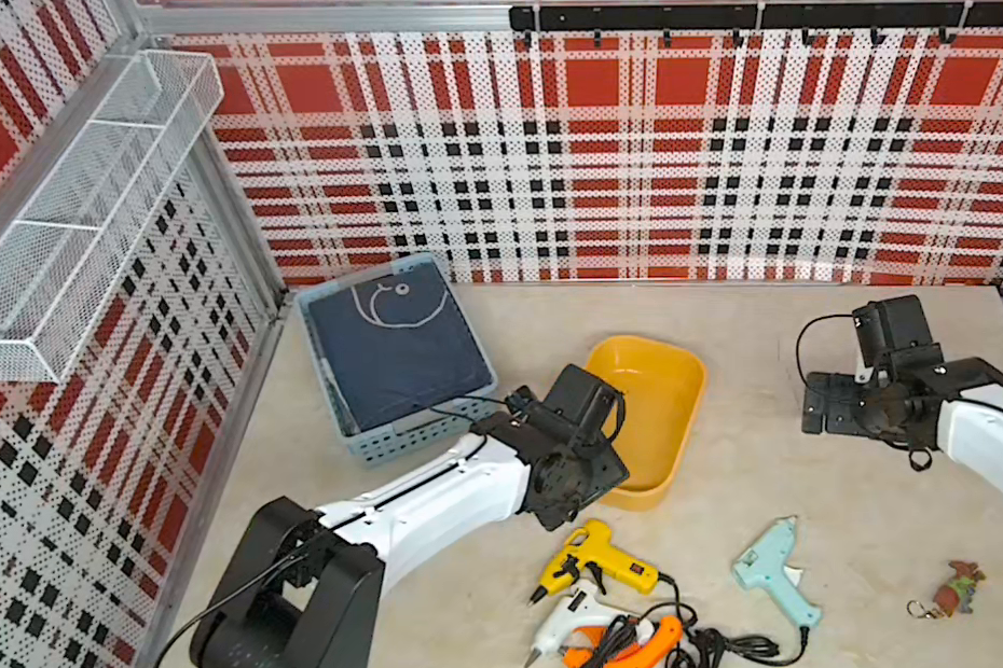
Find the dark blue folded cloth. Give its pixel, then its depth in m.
(393, 346), 1.082 m
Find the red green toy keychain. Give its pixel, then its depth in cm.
(956, 596), 90.4 cm
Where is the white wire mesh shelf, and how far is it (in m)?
(27, 314), 0.695 m
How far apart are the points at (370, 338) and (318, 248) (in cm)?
23.5
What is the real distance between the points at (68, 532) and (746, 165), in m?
0.931
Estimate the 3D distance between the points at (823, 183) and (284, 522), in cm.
90.5
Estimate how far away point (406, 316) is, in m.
1.098
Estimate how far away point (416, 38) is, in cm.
96.2
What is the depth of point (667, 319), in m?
1.208
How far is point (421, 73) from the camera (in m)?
0.998
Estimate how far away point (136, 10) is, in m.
0.888
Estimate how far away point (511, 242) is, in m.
1.242
